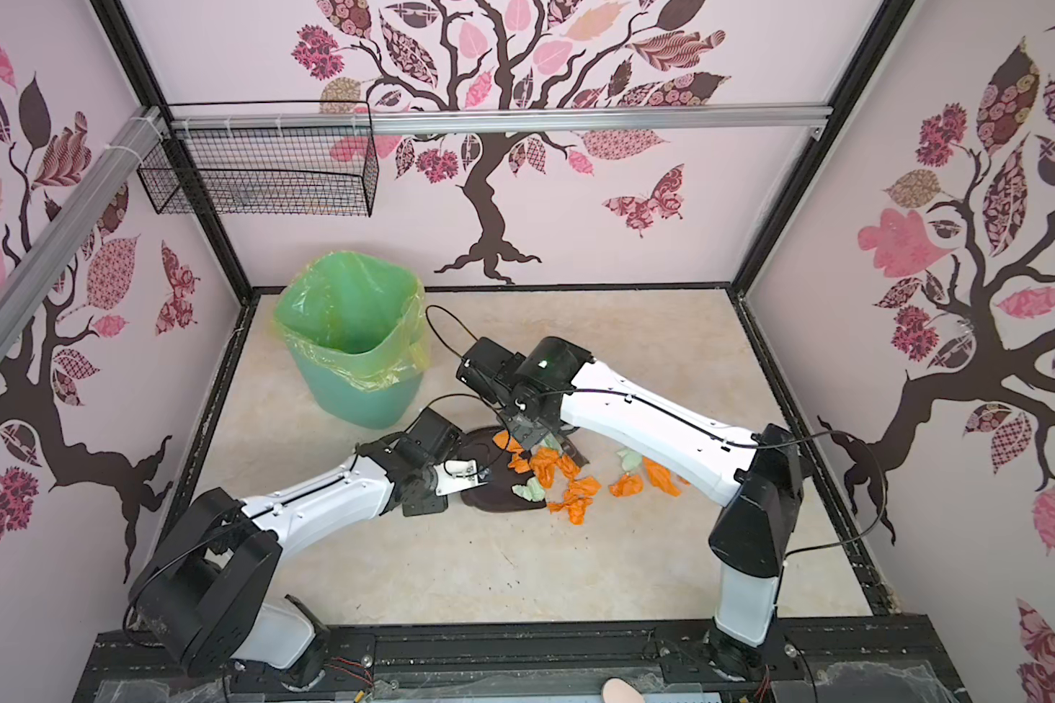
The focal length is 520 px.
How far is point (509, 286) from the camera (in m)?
1.261
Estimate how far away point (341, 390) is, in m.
0.831
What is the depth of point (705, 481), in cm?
48.6
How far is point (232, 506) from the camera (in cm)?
46.3
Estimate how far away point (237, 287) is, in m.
1.218
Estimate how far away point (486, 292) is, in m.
1.244
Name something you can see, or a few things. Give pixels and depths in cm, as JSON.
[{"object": "green bin with liner", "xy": [354, 326], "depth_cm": 107.5}]
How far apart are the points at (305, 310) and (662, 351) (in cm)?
73.5
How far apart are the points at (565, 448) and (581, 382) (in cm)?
35.3
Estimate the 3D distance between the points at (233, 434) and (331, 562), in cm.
32.1
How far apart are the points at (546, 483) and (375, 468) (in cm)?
40.3
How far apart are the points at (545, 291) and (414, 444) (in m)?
0.648
